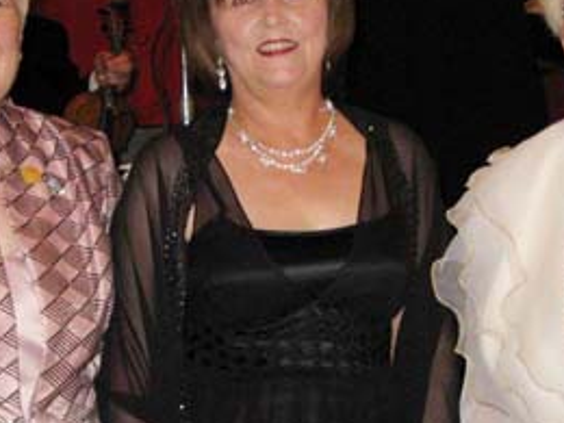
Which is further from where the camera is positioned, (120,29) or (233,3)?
(120,29)

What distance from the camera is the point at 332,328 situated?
80.8 inches

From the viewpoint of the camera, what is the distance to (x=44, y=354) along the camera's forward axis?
1.89 metres

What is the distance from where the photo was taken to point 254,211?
81.6 inches

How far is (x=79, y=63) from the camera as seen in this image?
686cm

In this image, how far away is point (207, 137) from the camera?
2.13 metres

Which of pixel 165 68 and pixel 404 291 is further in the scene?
pixel 165 68

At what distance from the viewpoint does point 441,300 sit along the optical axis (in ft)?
6.72

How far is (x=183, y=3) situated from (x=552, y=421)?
85cm

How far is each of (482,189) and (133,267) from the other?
0.51 meters

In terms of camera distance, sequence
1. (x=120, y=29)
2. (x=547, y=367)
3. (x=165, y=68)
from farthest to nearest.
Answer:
(x=165, y=68)
(x=120, y=29)
(x=547, y=367)

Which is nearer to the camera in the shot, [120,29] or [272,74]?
[272,74]

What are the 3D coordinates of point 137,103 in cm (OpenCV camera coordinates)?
(-68, -51, 681)

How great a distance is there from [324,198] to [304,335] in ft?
0.68

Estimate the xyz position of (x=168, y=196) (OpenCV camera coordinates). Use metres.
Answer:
(-0.16, -0.02, 2.06)

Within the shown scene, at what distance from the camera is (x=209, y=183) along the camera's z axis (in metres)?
2.09

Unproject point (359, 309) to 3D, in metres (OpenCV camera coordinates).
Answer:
(0.11, 0.14, 2.06)

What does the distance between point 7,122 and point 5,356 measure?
0.36 metres

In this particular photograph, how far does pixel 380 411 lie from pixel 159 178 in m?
0.47

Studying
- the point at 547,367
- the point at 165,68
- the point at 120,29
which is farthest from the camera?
the point at 165,68

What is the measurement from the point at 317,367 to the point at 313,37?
48cm

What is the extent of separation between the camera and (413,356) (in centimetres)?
214

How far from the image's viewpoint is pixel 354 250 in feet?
6.77
